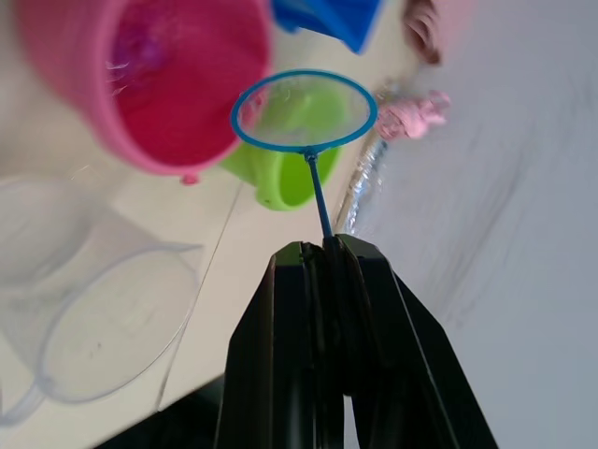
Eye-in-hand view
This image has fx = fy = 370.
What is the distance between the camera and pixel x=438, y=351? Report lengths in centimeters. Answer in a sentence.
The camera is separated from pixel x=438, y=351 by 6.1 cm.

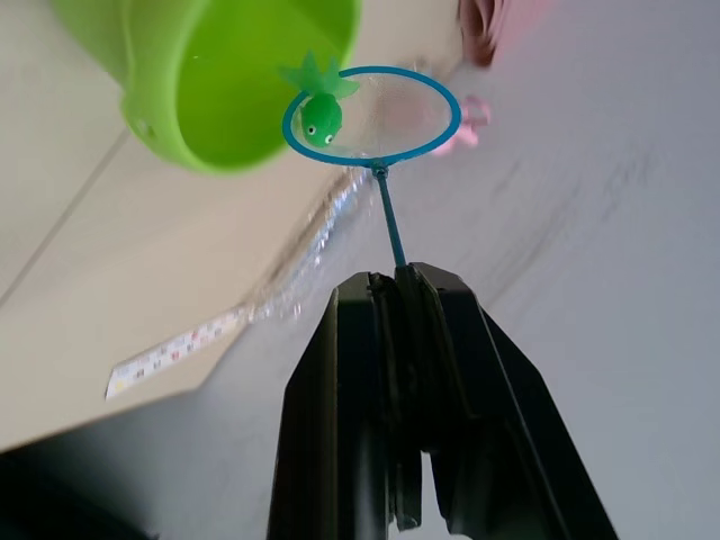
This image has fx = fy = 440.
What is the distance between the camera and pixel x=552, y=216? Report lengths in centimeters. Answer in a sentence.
The camera is separated from pixel x=552, y=216 by 56.7 cm.

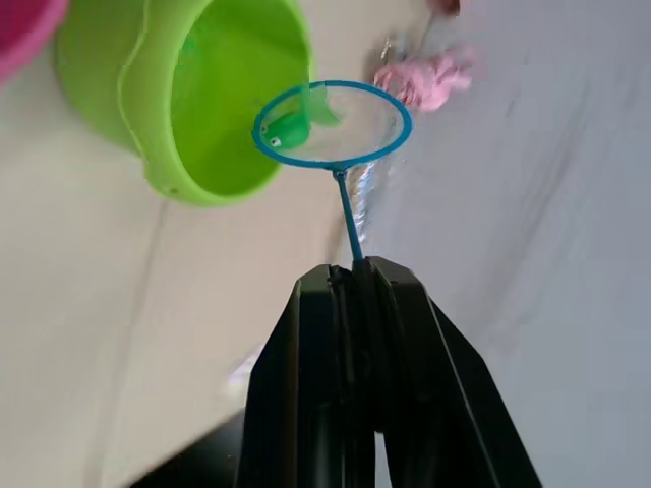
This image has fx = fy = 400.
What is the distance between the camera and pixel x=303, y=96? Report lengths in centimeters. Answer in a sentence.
The camera is separated from pixel x=303, y=96 by 19.4 cm.

